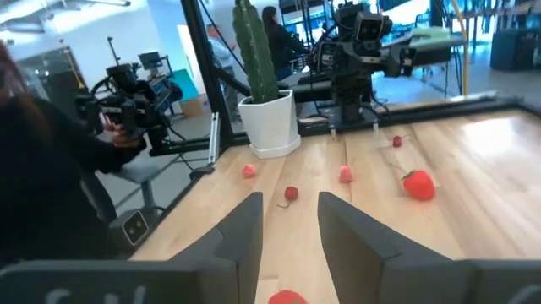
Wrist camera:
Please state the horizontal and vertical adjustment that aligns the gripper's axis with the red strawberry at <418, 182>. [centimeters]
20.5 cm to the right, 12.3 cm down.
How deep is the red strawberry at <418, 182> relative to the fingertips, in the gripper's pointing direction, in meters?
0.259 m.
